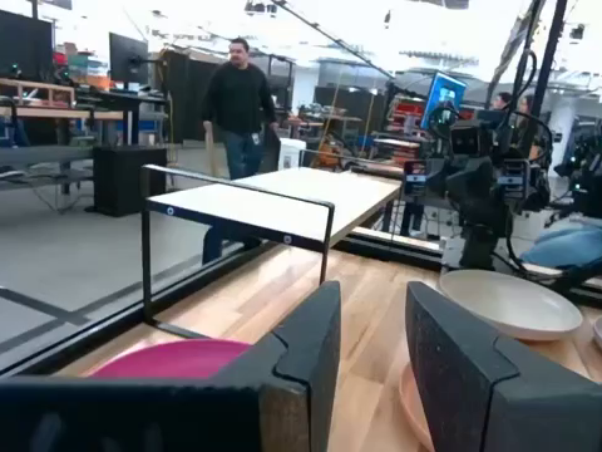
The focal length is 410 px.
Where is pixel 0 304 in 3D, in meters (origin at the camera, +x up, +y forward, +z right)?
(-0.375, 2.067, -1.424)

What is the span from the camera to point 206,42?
15.483 feet

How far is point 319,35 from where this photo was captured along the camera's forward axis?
4.46 metres

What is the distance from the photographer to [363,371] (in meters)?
0.42

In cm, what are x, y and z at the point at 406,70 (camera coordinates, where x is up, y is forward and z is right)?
(168.9, 433.9, 115.9)

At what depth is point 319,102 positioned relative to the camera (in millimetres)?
4540

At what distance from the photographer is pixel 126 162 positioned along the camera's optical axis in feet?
11.16

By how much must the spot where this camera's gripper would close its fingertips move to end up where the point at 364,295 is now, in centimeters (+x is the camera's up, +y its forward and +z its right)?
(-8.4, 49.4, 7.4)

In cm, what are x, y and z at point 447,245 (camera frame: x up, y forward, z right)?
(-3.7, 75.0, 27.9)

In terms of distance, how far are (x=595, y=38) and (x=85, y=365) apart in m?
5.03

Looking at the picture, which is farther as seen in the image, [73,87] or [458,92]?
[73,87]

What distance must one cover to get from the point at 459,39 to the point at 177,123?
322.9cm

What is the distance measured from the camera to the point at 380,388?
396 mm

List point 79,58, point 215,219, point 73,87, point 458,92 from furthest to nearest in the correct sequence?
1. point 79,58
2. point 73,87
3. point 458,92
4. point 215,219

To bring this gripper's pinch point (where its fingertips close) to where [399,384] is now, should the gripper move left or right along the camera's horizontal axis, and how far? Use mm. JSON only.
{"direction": "right", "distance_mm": 74}

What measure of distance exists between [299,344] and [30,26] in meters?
4.47

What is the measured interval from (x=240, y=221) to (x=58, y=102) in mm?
3433

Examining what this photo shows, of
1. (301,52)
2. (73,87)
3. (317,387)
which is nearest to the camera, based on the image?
(317,387)

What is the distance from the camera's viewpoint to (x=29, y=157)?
9.966ft

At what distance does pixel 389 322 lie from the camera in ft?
1.74

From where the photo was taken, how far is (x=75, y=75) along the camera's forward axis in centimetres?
400.9

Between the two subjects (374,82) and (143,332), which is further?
(374,82)

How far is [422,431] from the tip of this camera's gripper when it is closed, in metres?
0.28

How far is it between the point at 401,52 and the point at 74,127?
3.22 meters

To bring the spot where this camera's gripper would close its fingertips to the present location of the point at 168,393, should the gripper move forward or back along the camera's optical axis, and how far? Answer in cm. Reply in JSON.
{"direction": "back", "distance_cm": 7.2}

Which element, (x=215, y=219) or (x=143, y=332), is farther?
(x=143, y=332)

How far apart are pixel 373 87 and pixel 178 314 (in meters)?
4.38
